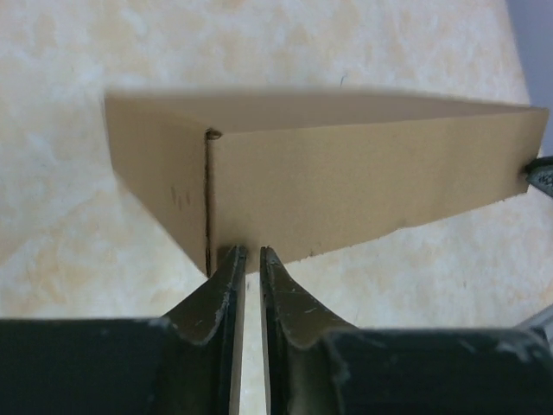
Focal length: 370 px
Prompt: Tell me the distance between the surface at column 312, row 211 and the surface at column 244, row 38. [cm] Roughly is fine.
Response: About 27 centimetres, straight-line.

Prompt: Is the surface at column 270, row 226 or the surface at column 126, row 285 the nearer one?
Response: It looks like the surface at column 270, row 226 is nearer.

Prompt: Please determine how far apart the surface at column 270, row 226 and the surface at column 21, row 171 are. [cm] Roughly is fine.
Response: roughly 21 centimetres

